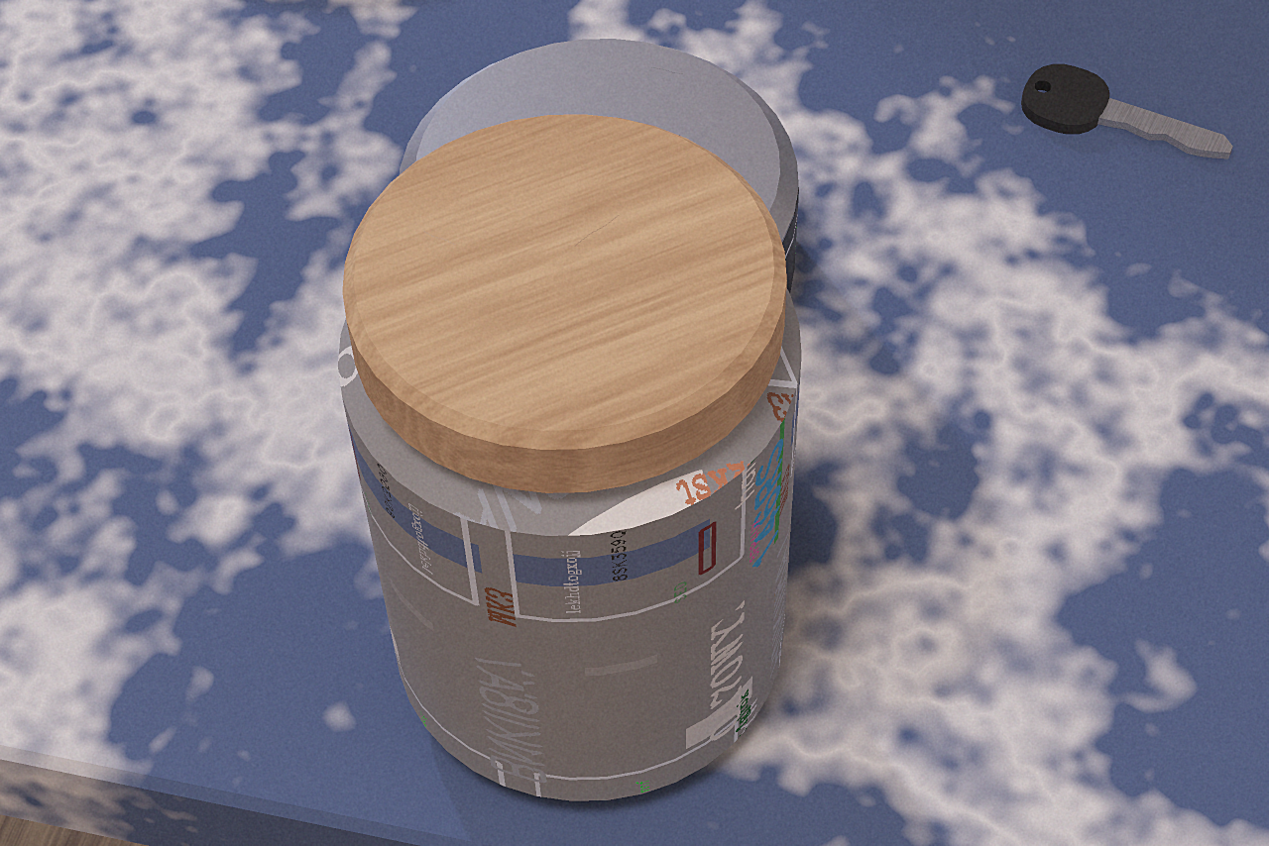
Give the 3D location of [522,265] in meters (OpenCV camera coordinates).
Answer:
(-0.017, -0.024, 0.339)

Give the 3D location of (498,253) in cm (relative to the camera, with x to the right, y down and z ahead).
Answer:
(-2.1, -2.7, 34.0)

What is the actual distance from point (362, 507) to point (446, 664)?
7.9 cm

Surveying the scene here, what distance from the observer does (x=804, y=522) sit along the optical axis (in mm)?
445

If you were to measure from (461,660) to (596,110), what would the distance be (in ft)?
0.479

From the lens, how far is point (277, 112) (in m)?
0.520

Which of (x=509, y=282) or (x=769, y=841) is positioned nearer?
(x=509, y=282)

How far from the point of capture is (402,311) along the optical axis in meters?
0.333

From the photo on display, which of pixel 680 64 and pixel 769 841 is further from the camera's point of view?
pixel 680 64

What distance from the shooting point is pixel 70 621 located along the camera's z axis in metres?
0.434

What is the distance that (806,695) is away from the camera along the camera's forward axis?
42.0 cm

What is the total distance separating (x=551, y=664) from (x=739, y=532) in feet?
0.130

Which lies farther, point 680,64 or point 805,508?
point 680,64

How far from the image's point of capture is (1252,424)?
0.457 meters

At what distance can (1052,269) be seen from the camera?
48.5 centimetres

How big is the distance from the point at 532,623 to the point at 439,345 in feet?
0.170

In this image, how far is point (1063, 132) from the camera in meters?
0.510
